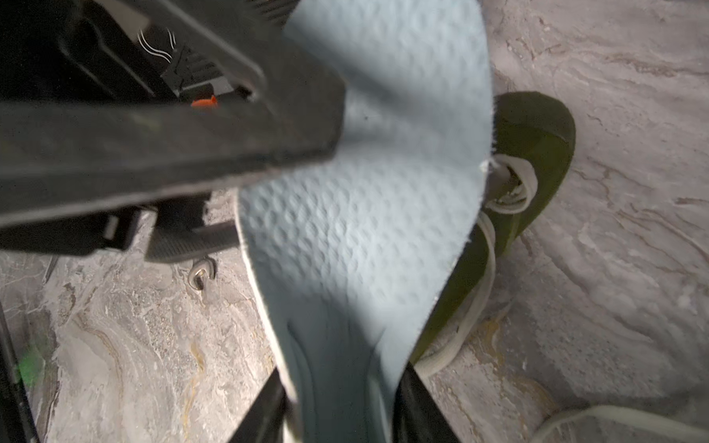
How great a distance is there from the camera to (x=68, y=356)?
0.950 feet

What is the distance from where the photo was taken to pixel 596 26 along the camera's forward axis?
281 millimetres

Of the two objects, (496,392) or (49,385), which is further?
(49,385)

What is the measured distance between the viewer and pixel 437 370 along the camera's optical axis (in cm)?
19.8

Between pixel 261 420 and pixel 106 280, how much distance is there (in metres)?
0.38

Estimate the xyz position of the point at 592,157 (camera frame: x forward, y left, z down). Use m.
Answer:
(0.231, -0.200, -0.050)

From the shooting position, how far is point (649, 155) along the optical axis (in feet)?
0.72

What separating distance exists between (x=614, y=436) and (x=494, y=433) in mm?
66

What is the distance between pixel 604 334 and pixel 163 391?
36.4cm

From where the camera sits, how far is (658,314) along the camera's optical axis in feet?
0.59

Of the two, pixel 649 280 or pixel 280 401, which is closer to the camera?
pixel 280 401

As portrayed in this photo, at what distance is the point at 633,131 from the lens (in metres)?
0.23

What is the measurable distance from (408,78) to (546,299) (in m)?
0.21

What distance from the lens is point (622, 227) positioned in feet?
0.67

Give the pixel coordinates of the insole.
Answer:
(367,235)

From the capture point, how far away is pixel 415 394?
0.241 ft

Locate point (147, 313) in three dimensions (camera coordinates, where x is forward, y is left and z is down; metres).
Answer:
(0.285, 0.230, 0.095)

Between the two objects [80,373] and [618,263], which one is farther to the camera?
[80,373]
